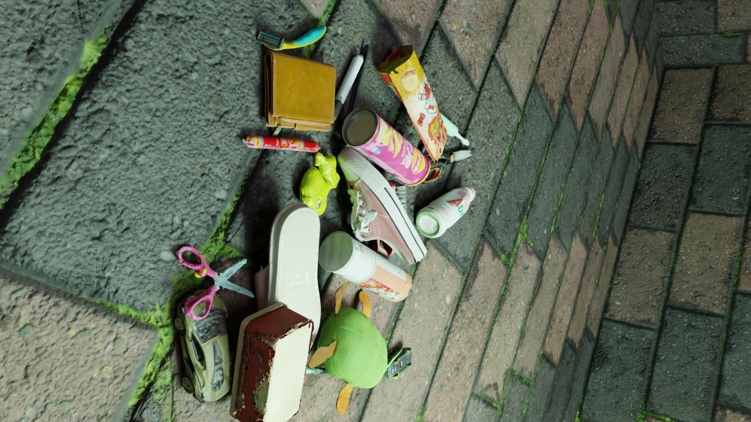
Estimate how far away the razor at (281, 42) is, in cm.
78.7
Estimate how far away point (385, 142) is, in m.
0.915
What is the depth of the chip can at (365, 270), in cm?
96.4
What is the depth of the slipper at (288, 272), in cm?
81.4
